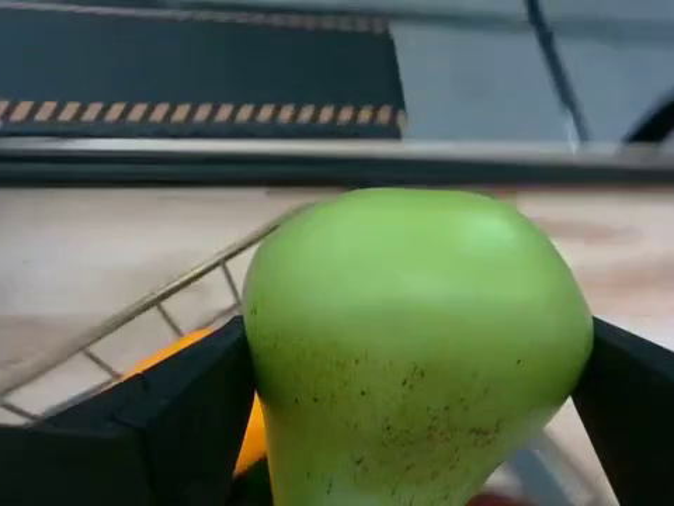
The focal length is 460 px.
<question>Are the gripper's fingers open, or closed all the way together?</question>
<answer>They are partly open, spread apart around an object.</answer>
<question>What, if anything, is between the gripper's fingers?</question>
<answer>A green, speckled pear-like object</answer>
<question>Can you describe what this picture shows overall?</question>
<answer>A large green, pear-like object with dark speckles fills the middle of the view, between two black gripper fingers. Behind it is a wire basket with something orange in it, on a pale, blurry surface. At the top, past a dark horizontal bar, there is a dark mat with a striped border on a grey floor.</answer>
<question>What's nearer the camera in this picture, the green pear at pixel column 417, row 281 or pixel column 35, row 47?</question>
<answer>The green pear at pixel column 417, row 281 is in front.</answer>
